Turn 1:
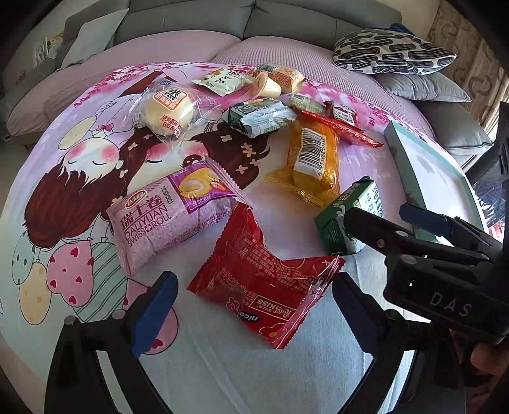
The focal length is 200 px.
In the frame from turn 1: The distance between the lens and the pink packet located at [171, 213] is 11.5cm.
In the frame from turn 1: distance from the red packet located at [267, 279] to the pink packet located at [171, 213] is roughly 7.1cm
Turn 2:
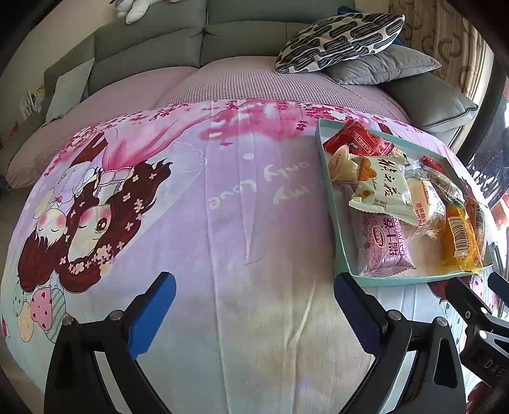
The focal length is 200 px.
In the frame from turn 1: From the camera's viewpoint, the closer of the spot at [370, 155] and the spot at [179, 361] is the spot at [179, 361].
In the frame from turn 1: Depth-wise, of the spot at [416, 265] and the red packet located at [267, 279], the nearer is the spot at [416, 265].
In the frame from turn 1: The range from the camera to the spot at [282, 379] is 10.4cm.
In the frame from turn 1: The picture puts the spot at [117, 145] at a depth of 17.8cm.
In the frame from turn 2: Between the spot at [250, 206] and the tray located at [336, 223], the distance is 8.7cm.
